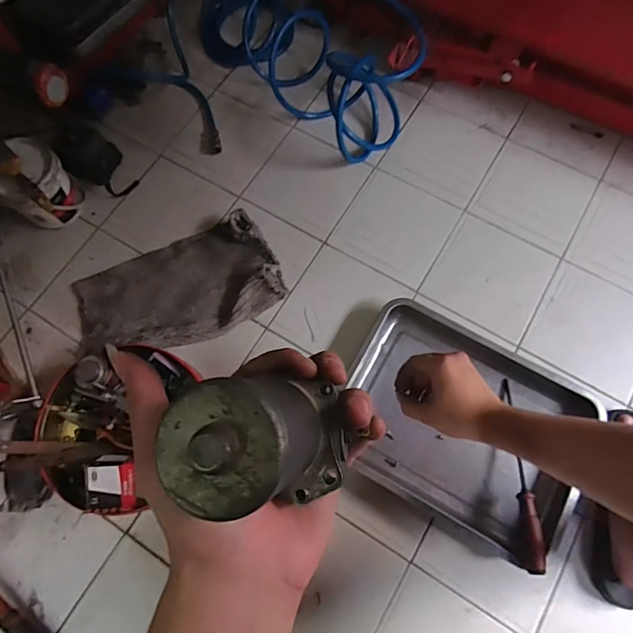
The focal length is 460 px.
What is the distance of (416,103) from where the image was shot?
97.8 cm

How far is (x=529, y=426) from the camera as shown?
0.449 meters

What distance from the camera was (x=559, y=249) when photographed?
0.854 meters

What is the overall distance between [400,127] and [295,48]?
1.079 feet

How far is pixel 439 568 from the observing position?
69.8 centimetres

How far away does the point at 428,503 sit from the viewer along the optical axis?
70.4 cm

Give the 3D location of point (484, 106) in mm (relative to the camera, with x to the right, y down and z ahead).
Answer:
(351, -437, 960)

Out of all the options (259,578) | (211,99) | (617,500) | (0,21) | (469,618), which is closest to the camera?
(259,578)

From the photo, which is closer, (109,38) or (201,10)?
(109,38)

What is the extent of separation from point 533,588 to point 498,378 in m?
0.313

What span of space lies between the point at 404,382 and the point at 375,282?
12.48 inches

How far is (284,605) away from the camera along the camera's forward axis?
0.688 feet

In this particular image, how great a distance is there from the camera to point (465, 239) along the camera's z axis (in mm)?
864

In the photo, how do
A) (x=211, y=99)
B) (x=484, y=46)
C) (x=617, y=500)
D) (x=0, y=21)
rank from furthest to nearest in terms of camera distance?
1. (x=211, y=99)
2. (x=484, y=46)
3. (x=0, y=21)
4. (x=617, y=500)

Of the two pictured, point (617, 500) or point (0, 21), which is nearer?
point (617, 500)

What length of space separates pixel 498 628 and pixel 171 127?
1070 mm

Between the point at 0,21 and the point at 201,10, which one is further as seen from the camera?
the point at 201,10

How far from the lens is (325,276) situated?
85.7 cm

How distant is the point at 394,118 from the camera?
923mm

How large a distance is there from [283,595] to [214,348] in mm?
647

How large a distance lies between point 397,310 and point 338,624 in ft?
1.602

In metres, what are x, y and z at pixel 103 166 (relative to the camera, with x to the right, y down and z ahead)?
(-0.415, -0.293, 0.910)

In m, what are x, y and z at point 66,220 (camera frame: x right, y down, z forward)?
(-0.480, -0.185, 0.899)
